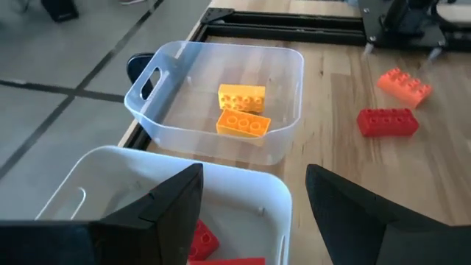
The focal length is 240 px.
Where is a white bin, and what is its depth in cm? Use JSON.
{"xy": [246, 214], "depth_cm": 25.0}
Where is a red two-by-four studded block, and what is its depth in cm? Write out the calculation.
Pixel: (381, 121)
Endpoints: (387, 109), (388, 135)
Apparent span = √((388 - 387)² + (135 - 109)²) = 26 px
True span ≈ 3.4 cm
Distance from the camera = focal length × true span / apparent span = 240 × 3.4 / 26 = 31.4 cm
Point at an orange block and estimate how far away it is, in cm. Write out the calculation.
Pixel: (405, 87)
Endpoints: (398, 97), (410, 76)
Apparent span = √((410 - 398)² + (97 - 76)²) = 24 px
True span ≈ 3.6 cm
Distance from the camera = focal length × true span / apparent span = 240 × 3.6 / 24 = 36.0 cm
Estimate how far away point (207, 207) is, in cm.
25.6
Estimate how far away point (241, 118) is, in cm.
31.1
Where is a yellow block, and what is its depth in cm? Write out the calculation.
Pixel: (241, 98)
Endpoints: (218, 96), (263, 99)
Apparent span = √((263 - 218)² + (99 - 96)²) = 45 px
True span ≈ 6.1 cm
Distance from the camera = focal length × true span / apparent span = 240 × 6.1 / 45 = 32.5 cm
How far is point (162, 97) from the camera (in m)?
0.338
